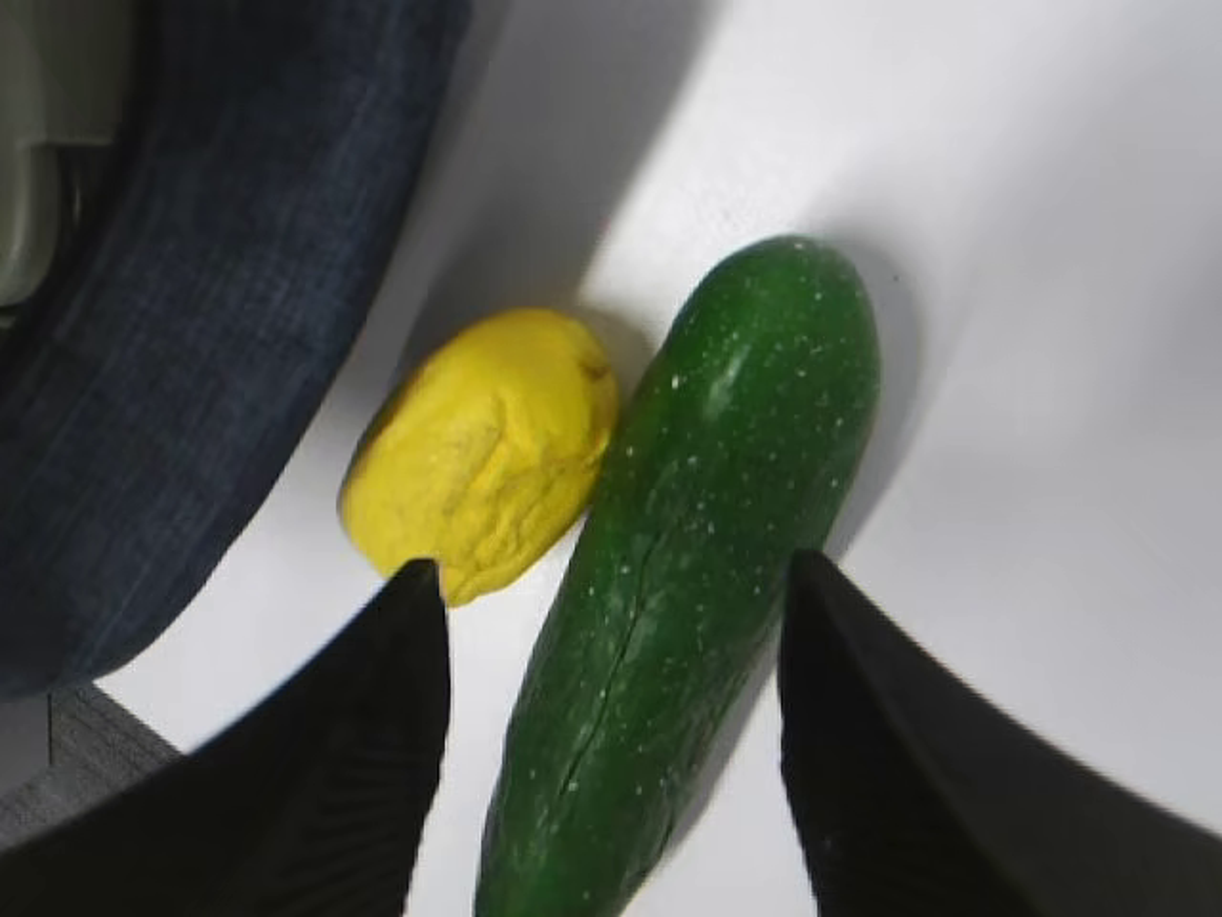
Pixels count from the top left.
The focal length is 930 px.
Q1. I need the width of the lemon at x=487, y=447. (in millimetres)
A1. 46 millimetres.

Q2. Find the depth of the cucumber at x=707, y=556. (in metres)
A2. 0.177 metres.

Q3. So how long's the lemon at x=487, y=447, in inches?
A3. 2.7 inches.

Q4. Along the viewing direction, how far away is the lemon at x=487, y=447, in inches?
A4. 7.3 inches.

